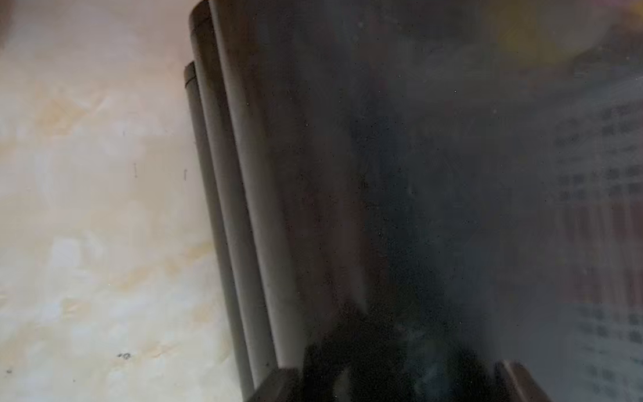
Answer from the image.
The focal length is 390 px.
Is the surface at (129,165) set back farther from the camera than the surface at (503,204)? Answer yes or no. yes
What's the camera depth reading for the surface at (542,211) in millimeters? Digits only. 116
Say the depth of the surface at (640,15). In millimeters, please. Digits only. 151
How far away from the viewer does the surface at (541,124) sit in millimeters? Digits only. 121
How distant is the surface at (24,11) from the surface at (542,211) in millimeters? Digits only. 275
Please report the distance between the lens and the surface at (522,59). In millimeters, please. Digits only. 122
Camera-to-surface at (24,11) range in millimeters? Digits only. 234
